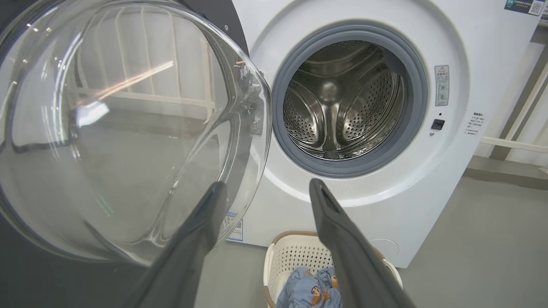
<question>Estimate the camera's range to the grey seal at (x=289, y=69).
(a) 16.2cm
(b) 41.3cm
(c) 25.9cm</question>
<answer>b</answer>
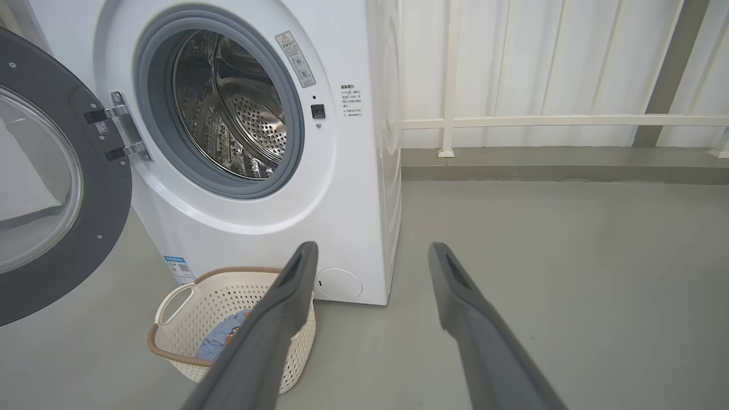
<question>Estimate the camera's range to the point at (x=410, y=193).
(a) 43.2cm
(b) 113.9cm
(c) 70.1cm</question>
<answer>b</answer>
